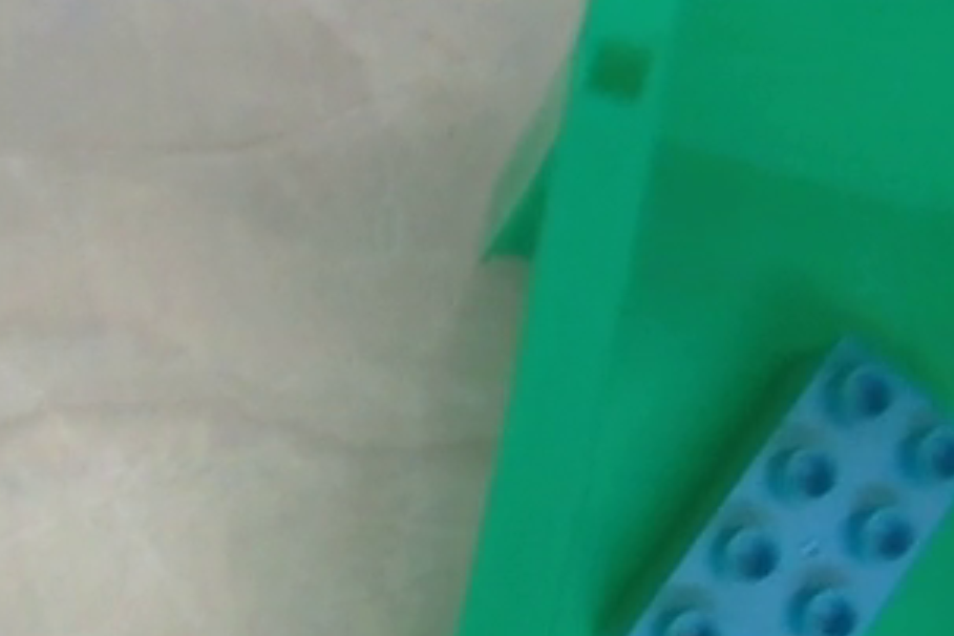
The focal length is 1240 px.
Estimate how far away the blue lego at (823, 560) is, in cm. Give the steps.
True size ~ 3.1 cm
Opposite edges: (729, 491), (884, 604)
Apparent size = sqrt((884 - 729)**2 + (604 - 491)**2) = 192 px
Depth = focal length * true size / apparent size = 1240 * 3.1 / 192 = 20.0 cm
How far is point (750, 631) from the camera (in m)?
0.195
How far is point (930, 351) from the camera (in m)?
0.224
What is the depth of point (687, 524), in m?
0.205
